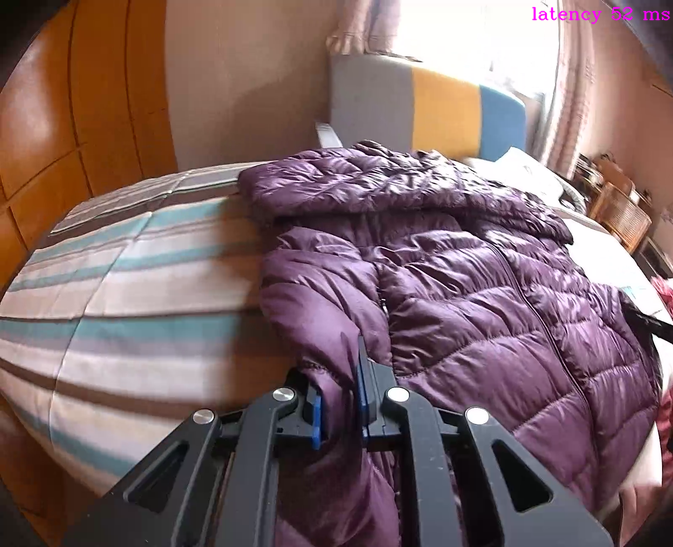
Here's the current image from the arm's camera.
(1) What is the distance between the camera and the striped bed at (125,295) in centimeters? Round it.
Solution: 20 cm
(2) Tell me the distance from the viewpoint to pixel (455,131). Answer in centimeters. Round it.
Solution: 99 cm
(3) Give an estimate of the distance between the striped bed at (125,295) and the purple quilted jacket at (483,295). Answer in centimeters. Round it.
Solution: 32 cm
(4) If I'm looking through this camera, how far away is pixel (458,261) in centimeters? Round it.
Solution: 19 cm
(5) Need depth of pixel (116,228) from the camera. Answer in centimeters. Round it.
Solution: 30 cm
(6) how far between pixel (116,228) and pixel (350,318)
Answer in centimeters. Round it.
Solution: 41 cm
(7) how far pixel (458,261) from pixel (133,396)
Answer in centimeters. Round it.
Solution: 27 cm
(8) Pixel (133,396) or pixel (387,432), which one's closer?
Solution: pixel (387,432)
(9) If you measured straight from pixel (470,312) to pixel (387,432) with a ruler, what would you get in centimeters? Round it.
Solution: 11 cm
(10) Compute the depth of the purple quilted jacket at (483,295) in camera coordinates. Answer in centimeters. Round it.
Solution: 17 cm
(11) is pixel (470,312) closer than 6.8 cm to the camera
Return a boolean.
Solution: false
